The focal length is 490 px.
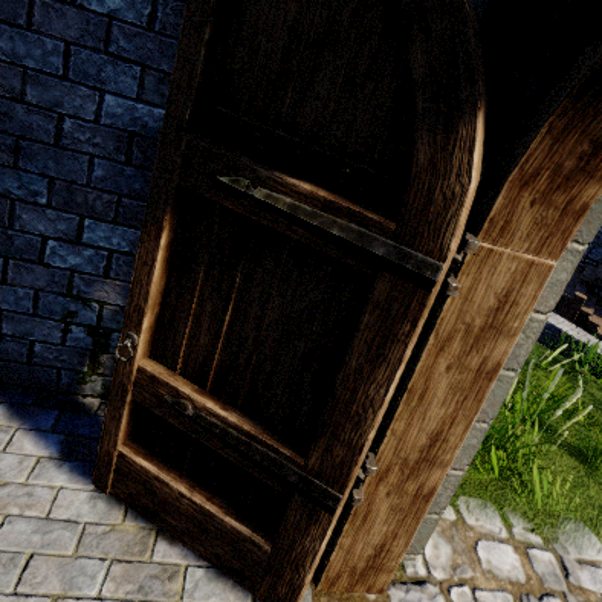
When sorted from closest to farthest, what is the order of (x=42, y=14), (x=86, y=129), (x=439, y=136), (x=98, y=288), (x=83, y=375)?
(x=439, y=136), (x=42, y=14), (x=86, y=129), (x=98, y=288), (x=83, y=375)

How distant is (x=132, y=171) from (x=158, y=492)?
1.77 metres

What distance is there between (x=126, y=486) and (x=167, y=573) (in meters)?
0.49

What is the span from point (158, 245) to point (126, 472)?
1373 millimetres

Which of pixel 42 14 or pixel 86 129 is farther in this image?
pixel 86 129

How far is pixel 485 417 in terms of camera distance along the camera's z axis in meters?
2.71

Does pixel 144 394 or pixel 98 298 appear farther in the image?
pixel 98 298

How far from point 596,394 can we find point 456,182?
5.48 meters

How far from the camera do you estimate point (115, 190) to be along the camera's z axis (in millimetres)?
2886

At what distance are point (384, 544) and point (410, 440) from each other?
73 cm

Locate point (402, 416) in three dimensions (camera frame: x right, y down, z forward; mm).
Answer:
(492, 526, 2379)

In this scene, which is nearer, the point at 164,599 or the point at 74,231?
the point at 164,599

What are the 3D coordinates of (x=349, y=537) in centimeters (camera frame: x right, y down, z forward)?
(27, 122, 278)

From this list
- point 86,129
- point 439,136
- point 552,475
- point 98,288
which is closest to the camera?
point 439,136

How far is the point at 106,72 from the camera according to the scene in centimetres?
255

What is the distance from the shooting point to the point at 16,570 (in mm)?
2670

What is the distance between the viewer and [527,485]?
416 cm

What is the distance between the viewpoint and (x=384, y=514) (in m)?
2.71

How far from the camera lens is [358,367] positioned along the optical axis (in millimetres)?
2059

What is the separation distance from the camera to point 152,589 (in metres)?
2.75

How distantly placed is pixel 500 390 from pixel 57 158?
2.75 meters

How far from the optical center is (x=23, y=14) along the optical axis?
7.86 feet

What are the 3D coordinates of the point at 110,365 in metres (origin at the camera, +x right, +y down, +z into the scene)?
(-1.26, 0.40, 3.52)
